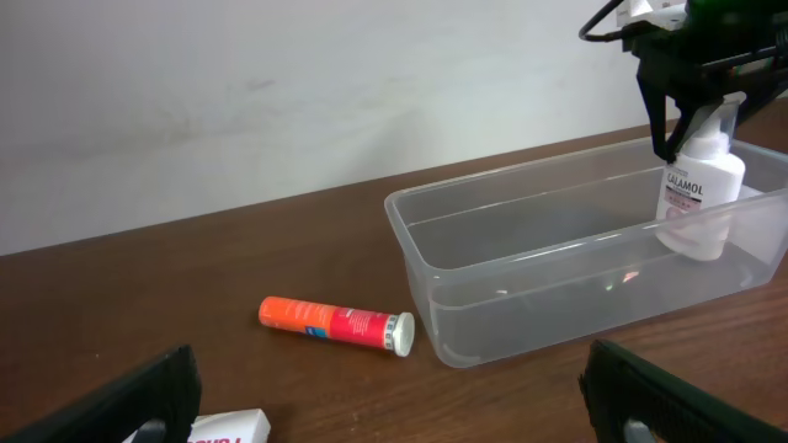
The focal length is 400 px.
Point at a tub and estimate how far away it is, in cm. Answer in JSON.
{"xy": [517, 302], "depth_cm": 28.6}
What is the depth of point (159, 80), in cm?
52.6
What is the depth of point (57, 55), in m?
0.492
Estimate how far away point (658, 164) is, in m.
0.393
